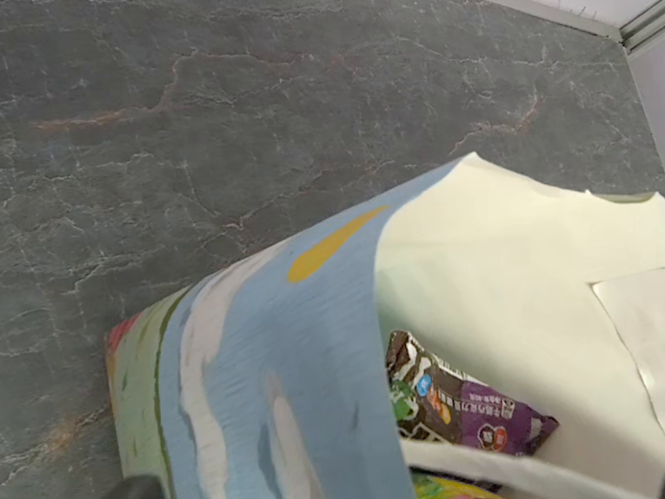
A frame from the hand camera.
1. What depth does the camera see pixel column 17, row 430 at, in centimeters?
33.0 centimeters
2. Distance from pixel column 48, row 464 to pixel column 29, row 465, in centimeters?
0.8 centimeters
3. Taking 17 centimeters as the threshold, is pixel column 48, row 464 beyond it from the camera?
Yes
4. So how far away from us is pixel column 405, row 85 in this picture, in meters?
0.526 meters
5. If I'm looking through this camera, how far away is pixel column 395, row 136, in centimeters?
50.3 centimeters
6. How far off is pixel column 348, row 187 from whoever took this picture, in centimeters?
46.5 centimeters
